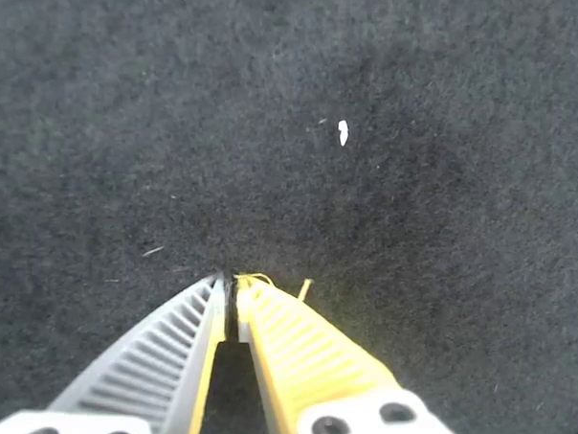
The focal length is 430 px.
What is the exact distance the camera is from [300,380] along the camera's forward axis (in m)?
0.090

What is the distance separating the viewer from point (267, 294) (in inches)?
4.73

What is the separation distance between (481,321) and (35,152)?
0.520 ft

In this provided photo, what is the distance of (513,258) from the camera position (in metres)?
0.154

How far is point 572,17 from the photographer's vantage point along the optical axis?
0.436ft

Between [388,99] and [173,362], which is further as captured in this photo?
[388,99]

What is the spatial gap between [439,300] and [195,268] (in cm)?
8.5

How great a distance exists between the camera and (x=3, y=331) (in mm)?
142

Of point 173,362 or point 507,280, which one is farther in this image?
point 507,280

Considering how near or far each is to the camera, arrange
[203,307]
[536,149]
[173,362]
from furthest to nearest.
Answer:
[536,149] → [203,307] → [173,362]

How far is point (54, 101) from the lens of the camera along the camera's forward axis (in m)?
0.123

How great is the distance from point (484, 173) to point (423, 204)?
22 millimetres

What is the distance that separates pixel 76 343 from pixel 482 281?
14.1cm

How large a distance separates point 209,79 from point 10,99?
0.057m

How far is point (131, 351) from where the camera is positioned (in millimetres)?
94

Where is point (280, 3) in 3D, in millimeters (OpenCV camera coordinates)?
(-2, -60, 122)

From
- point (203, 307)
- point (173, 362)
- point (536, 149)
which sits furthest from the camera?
point (536, 149)

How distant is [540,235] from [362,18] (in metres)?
0.095

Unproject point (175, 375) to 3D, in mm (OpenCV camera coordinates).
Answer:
(-24, 33, 91)

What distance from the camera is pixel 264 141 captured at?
0.133m

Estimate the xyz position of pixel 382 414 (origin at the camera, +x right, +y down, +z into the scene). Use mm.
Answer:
(16, 35, 78)

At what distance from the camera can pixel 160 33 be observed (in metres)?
0.121
